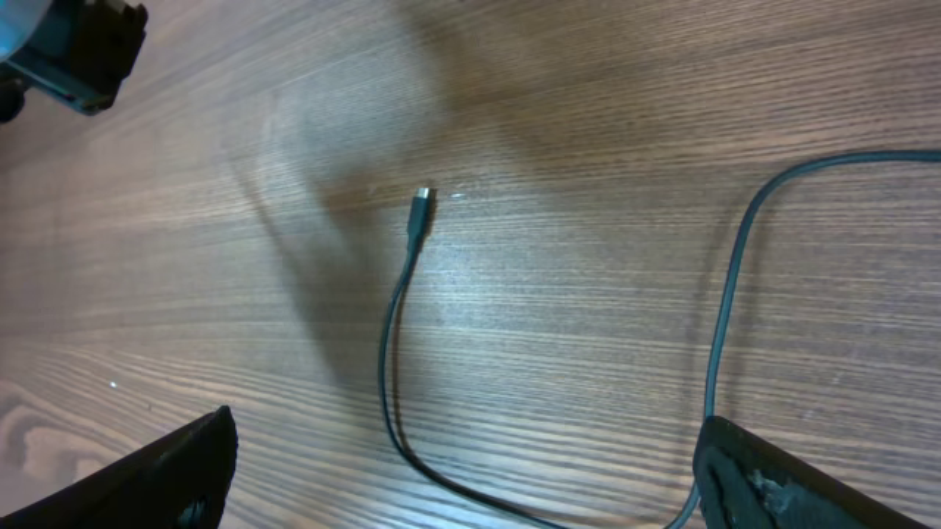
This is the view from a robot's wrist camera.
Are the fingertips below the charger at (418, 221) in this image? yes
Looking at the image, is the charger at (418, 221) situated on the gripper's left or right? left
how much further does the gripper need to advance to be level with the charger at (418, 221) about 0.205m
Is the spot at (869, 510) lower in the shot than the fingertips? yes
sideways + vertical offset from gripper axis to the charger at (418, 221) 0.030m to the left, then 0.027m down
